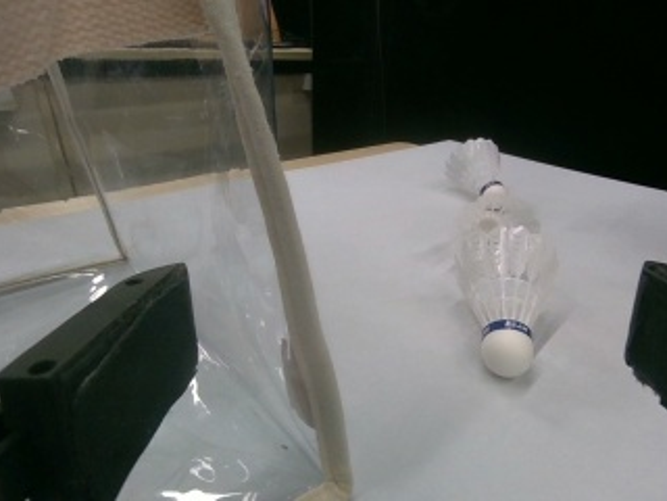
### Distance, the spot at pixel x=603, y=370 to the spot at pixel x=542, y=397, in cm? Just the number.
4.7

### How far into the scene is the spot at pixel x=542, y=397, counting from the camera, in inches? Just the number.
8.6

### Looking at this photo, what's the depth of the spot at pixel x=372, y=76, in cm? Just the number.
126.6

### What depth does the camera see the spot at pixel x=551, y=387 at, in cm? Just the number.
22.5

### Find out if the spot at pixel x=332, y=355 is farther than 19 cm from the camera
Yep

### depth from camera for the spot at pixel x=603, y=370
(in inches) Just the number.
9.3

